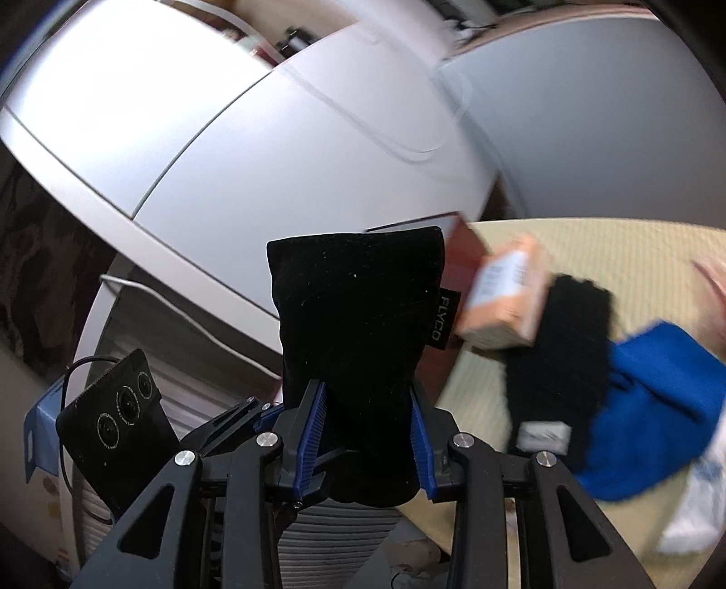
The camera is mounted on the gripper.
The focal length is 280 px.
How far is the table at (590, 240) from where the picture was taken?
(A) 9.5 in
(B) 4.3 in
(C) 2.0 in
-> A
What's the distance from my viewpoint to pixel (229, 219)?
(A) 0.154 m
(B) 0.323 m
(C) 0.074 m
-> B
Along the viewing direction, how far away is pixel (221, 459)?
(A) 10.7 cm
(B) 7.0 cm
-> B
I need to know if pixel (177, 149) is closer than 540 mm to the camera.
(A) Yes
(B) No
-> A
